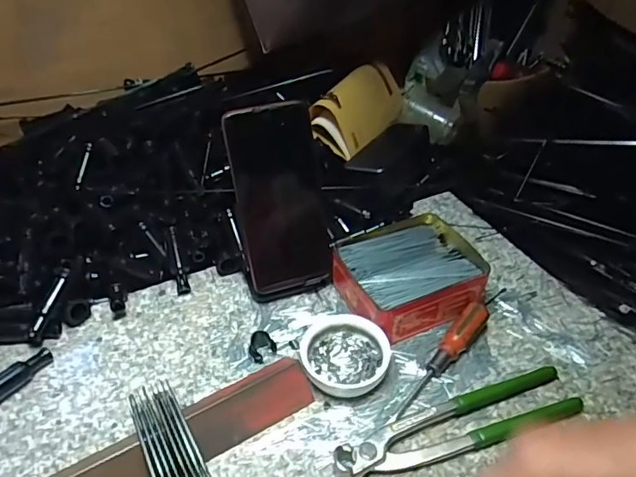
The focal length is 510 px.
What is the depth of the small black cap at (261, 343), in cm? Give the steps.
Edge pixels: (257, 330), (275, 354)
True size ≈ 2.5 cm
Size in pixels = sqrt((275 - 257)^2 + (354 - 330)^2) = 30 px
Depth = focal length * true size / size in pixels = 510 * 2.5 / 30 = 42.5 cm
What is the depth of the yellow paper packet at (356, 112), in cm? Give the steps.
Edge pixels: (316, 140), (393, 76)
True size ≈ 12.8 cm
Size in pixels = sqrt((393 - 316)^2 + (140 - 76)^2) = 100 px
Depth = focal length * true size / size in pixels = 510 * 12.8 / 100 = 65.3 cm
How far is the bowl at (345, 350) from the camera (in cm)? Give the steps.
Edge pixels: (298, 354), (391, 354)
True size ≈ 7.7 cm
Size in pixels = 391 - 298 = 93 px
Depth = focal length * true size / size in pixels = 510 * 7.7 / 93 = 42.2 cm
